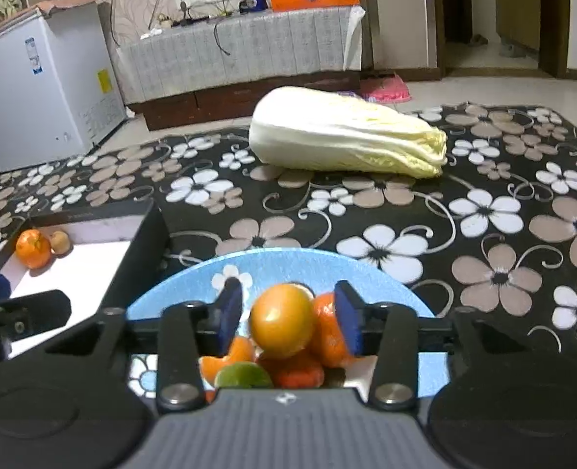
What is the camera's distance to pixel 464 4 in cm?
245.5

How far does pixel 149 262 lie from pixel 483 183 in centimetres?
31.9

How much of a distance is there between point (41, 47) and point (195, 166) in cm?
161.1

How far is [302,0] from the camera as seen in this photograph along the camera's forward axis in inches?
54.96

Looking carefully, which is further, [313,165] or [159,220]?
[313,165]

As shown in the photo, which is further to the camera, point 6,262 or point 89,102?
point 89,102

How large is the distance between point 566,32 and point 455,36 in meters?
1.177

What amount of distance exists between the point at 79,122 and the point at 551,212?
2.003 m

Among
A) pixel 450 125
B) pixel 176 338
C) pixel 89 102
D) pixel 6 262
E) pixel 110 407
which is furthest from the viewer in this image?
pixel 89 102

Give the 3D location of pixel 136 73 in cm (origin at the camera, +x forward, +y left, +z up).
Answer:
(162.3, 79.0, 81.4)

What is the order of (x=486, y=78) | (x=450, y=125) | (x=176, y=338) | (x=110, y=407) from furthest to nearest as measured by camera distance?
(x=486, y=78) → (x=450, y=125) → (x=176, y=338) → (x=110, y=407)

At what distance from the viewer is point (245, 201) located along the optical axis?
0.364 meters

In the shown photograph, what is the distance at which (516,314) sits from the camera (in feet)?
0.680

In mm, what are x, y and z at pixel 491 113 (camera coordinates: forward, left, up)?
(447, -295, 169)

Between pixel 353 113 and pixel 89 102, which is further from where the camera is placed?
pixel 89 102

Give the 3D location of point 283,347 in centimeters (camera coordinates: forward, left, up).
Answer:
(13.3, 0.2, -4.3)

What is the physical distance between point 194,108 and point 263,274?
1717 millimetres

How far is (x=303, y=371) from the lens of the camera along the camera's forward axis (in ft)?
0.567

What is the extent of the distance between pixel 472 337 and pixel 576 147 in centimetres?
44.3

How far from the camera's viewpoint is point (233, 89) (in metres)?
1.672

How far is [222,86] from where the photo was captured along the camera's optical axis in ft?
5.466

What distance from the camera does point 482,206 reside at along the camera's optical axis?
0.299 m

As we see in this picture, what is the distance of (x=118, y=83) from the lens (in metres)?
1.978
